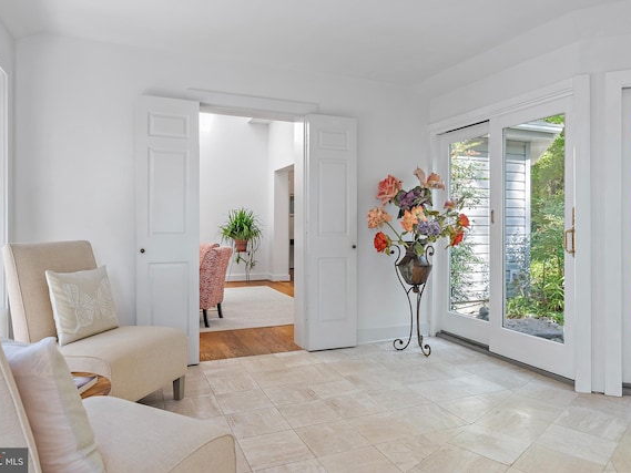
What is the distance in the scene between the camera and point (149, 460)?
1.17 meters

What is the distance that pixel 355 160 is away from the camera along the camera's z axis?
401 centimetres

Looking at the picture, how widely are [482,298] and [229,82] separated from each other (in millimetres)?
2895

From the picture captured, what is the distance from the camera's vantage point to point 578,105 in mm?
2969

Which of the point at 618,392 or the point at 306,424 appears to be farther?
the point at 618,392

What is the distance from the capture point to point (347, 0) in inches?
106

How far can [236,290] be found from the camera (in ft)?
23.7

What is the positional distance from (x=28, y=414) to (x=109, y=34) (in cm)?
303

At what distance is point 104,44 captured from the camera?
3.27 metres

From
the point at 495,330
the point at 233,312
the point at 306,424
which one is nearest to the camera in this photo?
the point at 306,424

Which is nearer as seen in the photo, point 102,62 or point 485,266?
point 102,62

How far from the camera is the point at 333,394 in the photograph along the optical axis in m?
2.86

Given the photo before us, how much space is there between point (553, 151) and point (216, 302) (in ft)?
11.8

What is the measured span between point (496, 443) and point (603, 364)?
1.22m

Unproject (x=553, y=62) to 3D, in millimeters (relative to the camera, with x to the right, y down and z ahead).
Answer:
(1691, -1235, 3149)

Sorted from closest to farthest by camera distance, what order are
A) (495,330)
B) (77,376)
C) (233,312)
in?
1. (77,376)
2. (495,330)
3. (233,312)

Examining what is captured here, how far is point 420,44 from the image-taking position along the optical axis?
3364 mm

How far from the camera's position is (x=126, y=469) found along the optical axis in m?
1.12

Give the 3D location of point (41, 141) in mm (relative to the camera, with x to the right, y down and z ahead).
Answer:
(-1978, -688, 3122)

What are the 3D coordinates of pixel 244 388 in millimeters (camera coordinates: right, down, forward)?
(-483, 1031, 2965)

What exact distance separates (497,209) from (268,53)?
2271mm

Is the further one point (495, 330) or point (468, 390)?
point (495, 330)

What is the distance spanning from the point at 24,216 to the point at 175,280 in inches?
45.0
